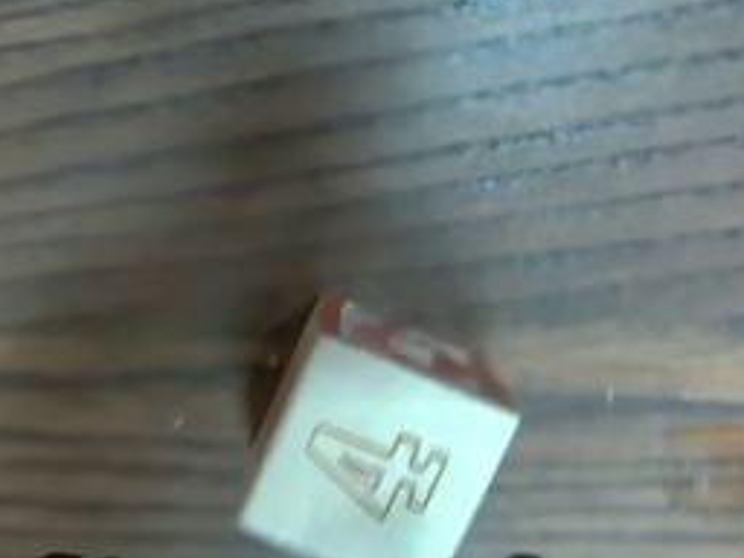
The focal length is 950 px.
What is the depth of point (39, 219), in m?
0.155
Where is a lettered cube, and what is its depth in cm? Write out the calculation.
Pixel: (393, 417)
Endpoints: (270, 405), (485, 495)
Span in pixels = √((485 − 270)² + (495 − 405)²) = 233 px
Physical span ≈ 3.1 cm
Depth = focal length × physical span ÷ span in pixels = 950 × 3.1 ÷ 233 = 12.6 cm
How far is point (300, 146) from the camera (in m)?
0.150
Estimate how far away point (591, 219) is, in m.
0.149
